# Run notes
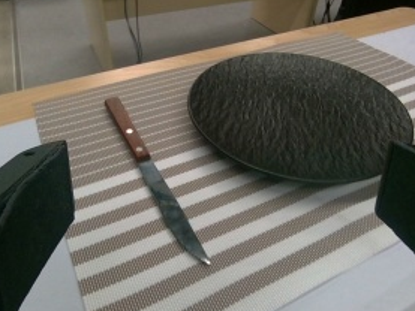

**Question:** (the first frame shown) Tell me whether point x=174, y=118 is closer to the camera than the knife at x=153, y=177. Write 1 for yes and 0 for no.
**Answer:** 0

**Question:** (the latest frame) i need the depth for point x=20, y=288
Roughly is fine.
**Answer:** 67 mm.

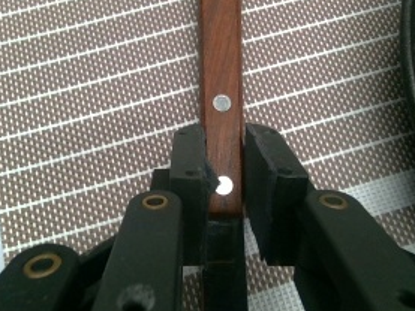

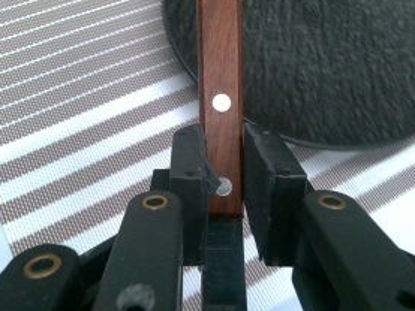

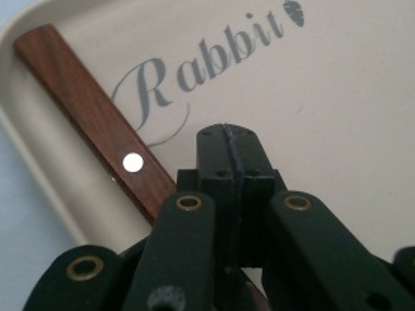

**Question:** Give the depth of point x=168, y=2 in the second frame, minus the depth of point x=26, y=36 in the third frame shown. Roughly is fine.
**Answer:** -87 mm.

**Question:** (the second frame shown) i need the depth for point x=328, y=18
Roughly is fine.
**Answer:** 127 mm.

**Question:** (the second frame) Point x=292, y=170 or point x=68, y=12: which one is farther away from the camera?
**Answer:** Point x=68, y=12.

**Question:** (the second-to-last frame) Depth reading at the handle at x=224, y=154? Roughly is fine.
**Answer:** 101 mm.

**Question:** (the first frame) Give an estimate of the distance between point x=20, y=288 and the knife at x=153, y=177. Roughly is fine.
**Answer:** 199 mm.

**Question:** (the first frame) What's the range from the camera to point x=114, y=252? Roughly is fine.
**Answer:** 221 mm.

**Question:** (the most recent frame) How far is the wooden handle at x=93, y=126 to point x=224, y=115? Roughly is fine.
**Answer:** 47 mm.

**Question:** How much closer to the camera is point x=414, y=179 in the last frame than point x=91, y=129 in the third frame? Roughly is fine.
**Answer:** 69 mm.

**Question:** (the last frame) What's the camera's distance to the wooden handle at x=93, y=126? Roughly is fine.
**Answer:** 103 mm.

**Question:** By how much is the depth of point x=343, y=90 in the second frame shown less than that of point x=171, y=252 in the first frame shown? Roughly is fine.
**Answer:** 103 mm.

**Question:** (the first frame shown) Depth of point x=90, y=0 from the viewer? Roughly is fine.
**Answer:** 1448 mm.

